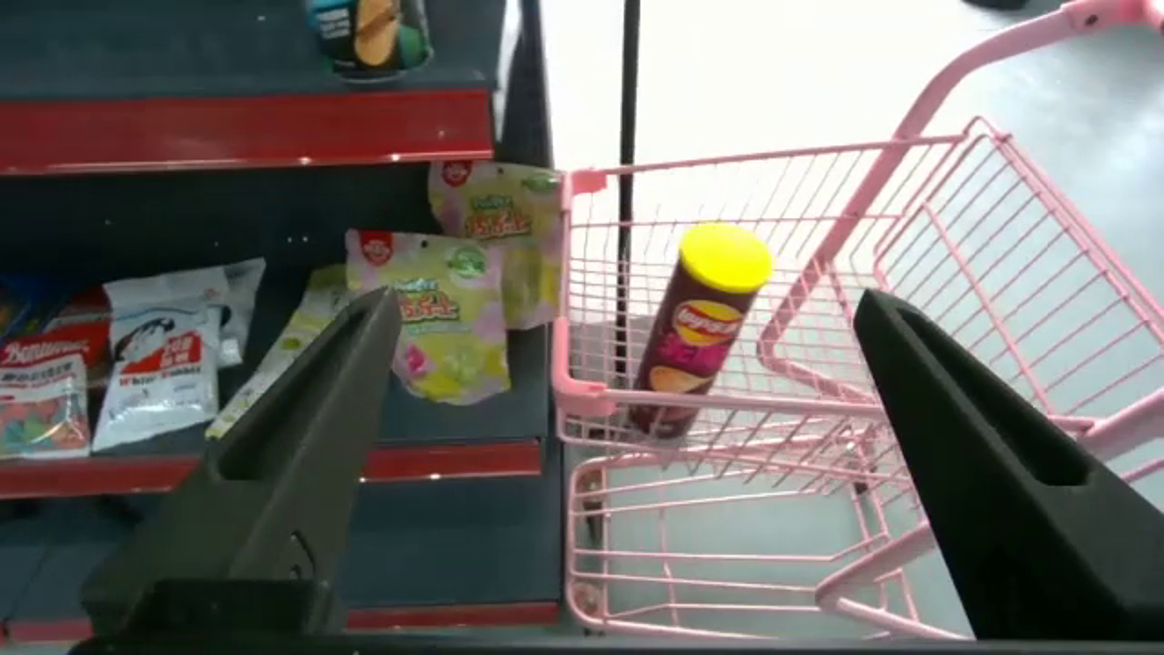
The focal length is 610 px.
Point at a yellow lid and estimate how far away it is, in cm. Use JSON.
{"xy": [724, 257], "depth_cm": 42.6}
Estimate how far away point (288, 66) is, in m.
0.36
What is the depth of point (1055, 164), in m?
1.96
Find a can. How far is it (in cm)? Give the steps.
Position in the image: (370, 30)
Endpoints: (319, 40), (428, 40)
Size in the image = 428 - 319 = 109 px
True size ≈ 6.0 cm
Depth = focal length × true size / size in the image = 610 × 6.0 / 109 = 33.6 cm
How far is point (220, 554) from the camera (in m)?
0.07
